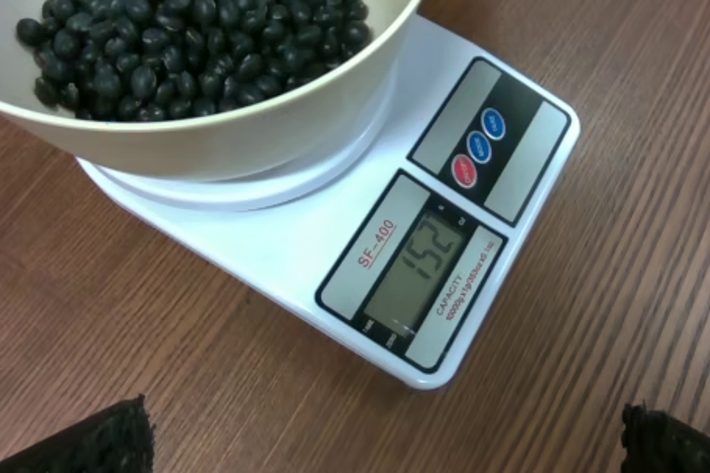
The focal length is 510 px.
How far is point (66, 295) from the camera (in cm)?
21.1
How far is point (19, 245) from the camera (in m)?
0.22
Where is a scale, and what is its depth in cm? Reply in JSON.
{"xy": [375, 233], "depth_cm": 20.8}
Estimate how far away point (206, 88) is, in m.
0.18
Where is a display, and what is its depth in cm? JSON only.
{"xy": [400, 300], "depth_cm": 20.3}
